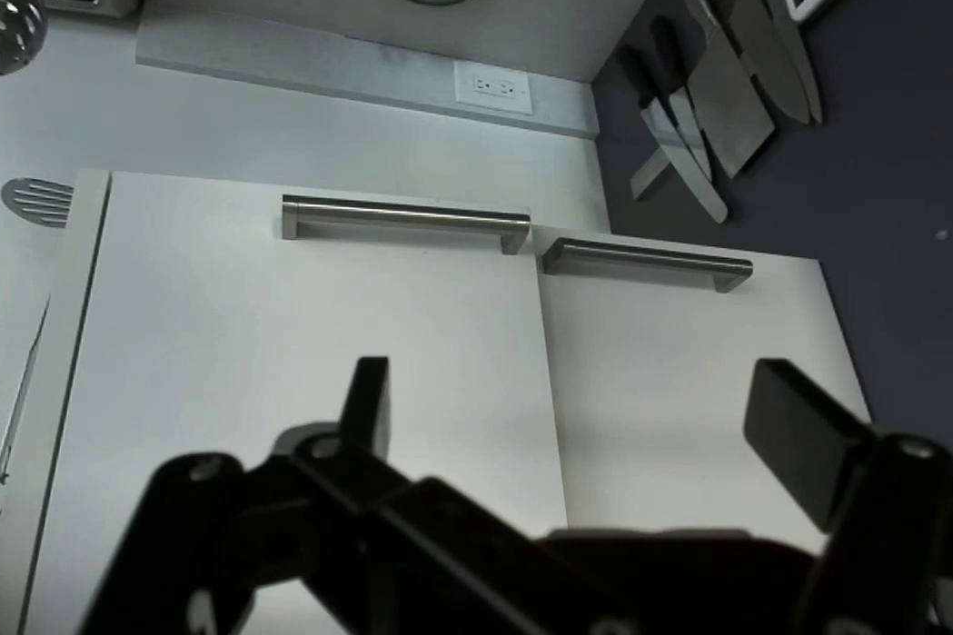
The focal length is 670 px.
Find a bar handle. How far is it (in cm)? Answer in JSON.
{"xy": [304, 209], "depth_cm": 47.4}
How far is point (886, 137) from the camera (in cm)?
56.3
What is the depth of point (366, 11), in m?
0.942
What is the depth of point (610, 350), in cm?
51.4
